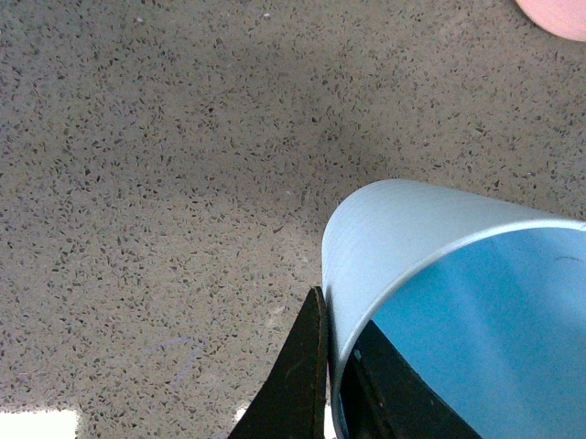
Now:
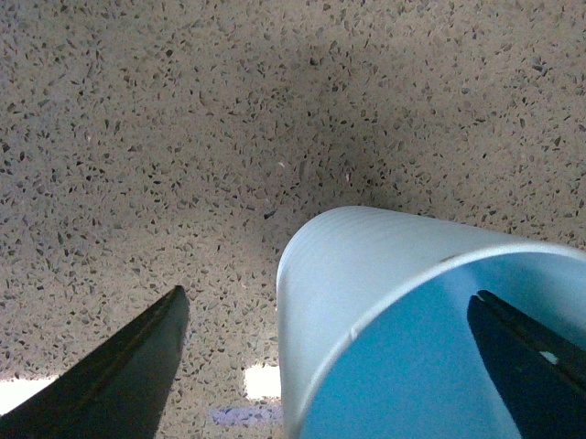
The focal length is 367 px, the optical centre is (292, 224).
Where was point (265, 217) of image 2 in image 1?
[274, 231]
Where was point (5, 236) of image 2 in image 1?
[78, 237]
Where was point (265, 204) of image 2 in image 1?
[275, 222]
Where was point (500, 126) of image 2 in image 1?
[453, 171]
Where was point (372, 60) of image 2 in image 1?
[357, 120]
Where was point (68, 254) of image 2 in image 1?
[123, 253]
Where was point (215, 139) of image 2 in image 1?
[240, 172]
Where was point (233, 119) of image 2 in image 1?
[254, 158]
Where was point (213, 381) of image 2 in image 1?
[227, 361]
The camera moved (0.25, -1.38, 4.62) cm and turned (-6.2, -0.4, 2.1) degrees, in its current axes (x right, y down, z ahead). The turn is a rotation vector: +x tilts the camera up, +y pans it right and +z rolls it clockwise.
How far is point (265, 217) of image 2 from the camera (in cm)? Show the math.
Match in image 1: (274, 231)
Lens distortion: small
Corrected for the turn = (274, 231) rotated by (6.2, 0.4, -2.1) degrees = (276, 192)
Parallax in y = 192 − 217 = -25 px
Pixels from centre = 192 − 224 = -32 px
Depth = (focal length × move down − pixels from centre × move ahead) / parallax = (367 × (-1.38) − (-32) × 4.62) / (-25) = (-506.46 − (-147.84)) / (-25) = -358.62 / (-25) = 14.3 cm
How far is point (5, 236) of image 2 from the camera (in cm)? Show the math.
Match in image 1: (78, 237)
Lens distortion: small
Corrected for the turn = (78, 237) rotated by (6.2, 0.4, -2.1) degrees = (81, 205)
Parallax in x = 81 − 5 = 76 px
Pixels from centre = 81 − 292 = -211 px
Depth = (focal length × move right − pixels from centre × move ahead) / parallax = (367 × 0.25 − (-211) × 4.62) / 76 = (91.75 − (-974.82)) / 76 = 1066.57 / 76 = 14.0 cm
